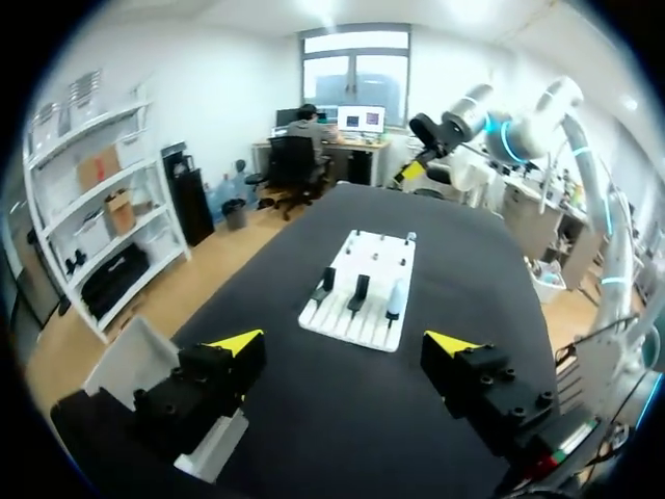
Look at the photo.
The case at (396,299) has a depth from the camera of 0.30 m.
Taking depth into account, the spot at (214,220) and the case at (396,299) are 2.34 m apart.
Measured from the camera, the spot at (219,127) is 1.80 m away.
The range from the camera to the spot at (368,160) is 2.23 m.
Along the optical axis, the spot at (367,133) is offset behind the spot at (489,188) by 0.33 m.
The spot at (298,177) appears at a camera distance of 1.94 m.
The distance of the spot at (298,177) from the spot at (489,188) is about 2.00 m.
